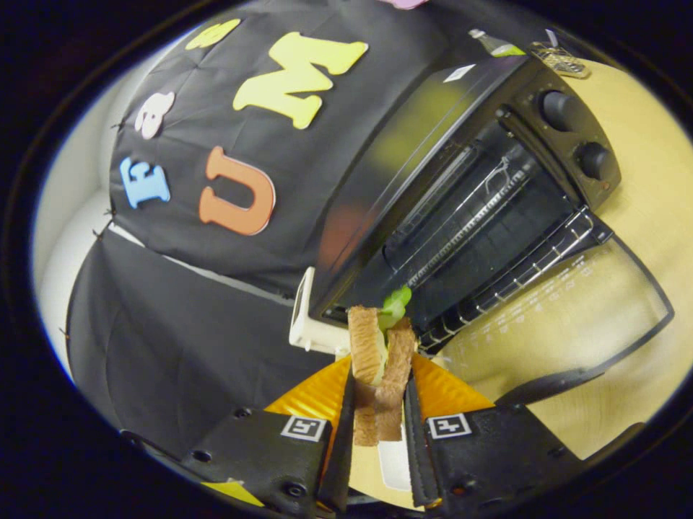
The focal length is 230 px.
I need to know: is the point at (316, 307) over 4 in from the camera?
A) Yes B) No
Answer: A
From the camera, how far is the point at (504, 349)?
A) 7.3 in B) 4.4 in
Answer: A
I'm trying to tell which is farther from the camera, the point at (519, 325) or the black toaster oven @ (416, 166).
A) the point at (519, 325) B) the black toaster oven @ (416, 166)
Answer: A
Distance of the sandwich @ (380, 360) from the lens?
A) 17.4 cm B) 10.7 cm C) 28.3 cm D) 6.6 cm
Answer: B
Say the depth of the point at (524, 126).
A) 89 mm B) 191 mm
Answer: A
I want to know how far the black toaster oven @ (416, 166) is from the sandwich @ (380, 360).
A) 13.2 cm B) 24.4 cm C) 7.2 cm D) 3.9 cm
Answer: A
